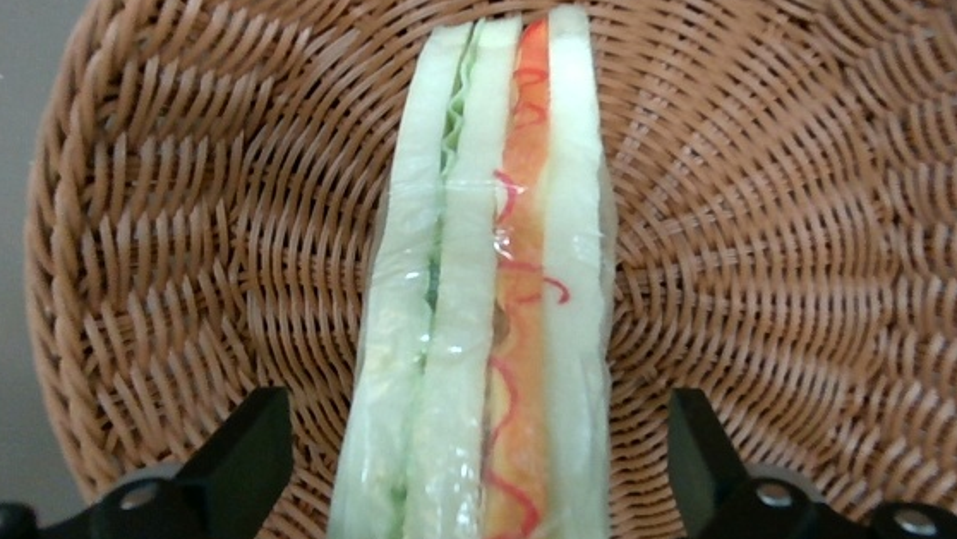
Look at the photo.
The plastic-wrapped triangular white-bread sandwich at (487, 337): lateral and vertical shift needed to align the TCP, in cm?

Right: 0.3cm, up: 2.9cm

